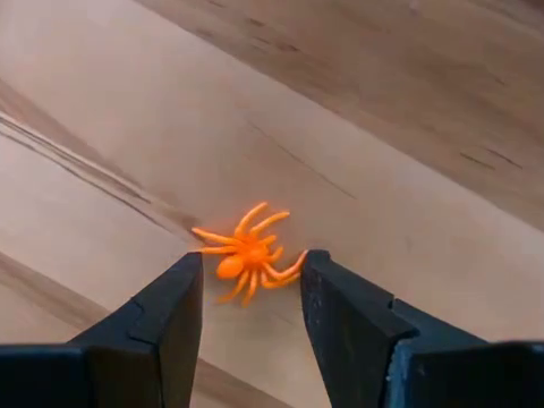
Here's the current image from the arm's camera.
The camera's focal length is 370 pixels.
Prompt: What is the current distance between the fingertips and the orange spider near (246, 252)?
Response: 0.007 meters

